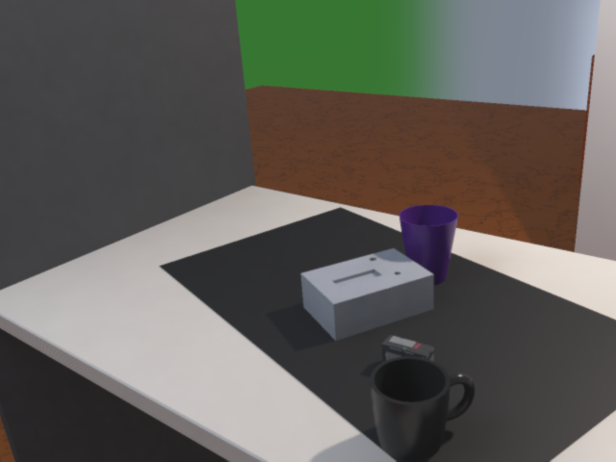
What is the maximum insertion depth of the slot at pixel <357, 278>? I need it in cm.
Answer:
0.5
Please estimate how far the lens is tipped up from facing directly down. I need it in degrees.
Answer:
67
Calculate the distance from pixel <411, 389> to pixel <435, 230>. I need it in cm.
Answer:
27.4
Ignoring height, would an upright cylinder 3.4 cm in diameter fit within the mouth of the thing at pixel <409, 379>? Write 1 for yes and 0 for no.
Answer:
1
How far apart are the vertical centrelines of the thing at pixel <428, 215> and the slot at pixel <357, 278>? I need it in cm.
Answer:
13.7
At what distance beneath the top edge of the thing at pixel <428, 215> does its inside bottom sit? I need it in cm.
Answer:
9.4
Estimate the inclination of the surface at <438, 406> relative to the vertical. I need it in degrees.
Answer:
2
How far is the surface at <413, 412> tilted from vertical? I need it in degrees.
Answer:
1
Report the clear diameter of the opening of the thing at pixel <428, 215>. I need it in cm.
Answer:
7.9
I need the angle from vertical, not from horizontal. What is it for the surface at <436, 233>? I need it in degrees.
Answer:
8
